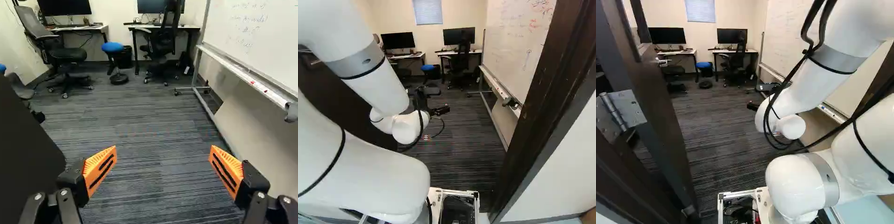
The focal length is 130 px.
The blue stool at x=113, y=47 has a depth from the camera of 76.9 in.
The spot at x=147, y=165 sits 41.4 in from the camera.
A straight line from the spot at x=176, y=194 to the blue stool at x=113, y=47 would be 79.6 in long.
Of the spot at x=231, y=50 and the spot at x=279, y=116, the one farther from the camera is the spot at x=231, y=50.
